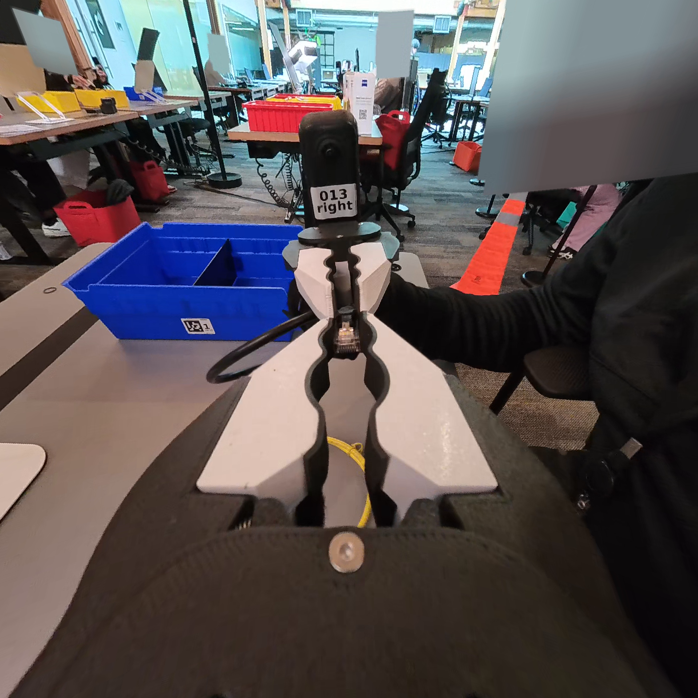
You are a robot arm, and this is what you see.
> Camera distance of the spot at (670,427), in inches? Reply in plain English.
Measured from the camera, the spot at (670,427) is 8.2 in away.
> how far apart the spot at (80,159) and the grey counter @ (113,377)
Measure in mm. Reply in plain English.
Measured point to point, the spot at (80,159) and the grey counter @ (113,377) are 3353 mm apart.
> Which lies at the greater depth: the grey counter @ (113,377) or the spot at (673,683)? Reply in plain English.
In this photo, of the grey counter @ (113,377) and the spot at (673,683), the more distant one is the grey counter @ (113,377).
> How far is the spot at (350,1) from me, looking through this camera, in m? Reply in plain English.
From the lens, the spot at (350,1) is about 4.650 m away.
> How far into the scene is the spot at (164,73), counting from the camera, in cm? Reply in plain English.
Along the camera's viewing axis, the spot at (164,73) is 408.5 cm out.
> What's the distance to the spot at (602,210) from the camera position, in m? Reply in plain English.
The spot at (602,210) lies at roughly 2.074 m from the camera.
